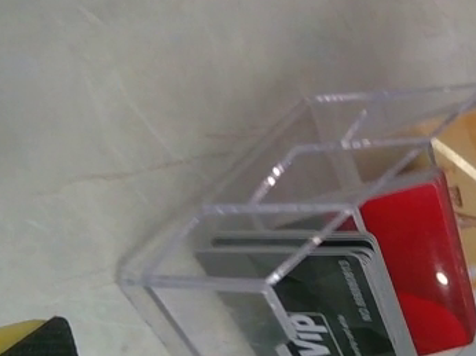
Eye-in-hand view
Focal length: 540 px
- Is the list [the red card at (421, 270), the black card at (347, 344)] already sorted by image x from largest to smallest, with x growing rightward?
- Yes.
- If this photo is mirrored horizontally, which side of the black card at (347, 344) will the red card at (421, 270) be on, left or right?
- Left.
- Which of the red card at (421, 270) or the black card at (347, 344) sits with a smaller gap to the image's upper border?
- The red card.
